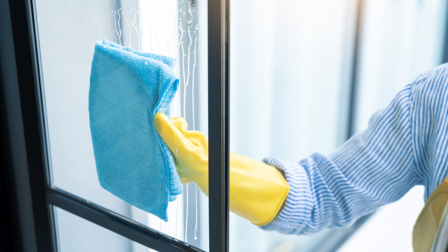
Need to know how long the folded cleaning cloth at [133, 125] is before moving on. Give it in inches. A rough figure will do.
About 8 in.
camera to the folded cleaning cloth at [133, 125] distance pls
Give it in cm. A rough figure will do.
About 41 cm.
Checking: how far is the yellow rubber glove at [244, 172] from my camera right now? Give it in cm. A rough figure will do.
About 50 cm.
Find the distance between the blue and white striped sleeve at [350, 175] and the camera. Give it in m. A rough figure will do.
About 0.56 m.
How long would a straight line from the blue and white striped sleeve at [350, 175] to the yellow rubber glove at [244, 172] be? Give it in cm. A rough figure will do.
About 18 cm.
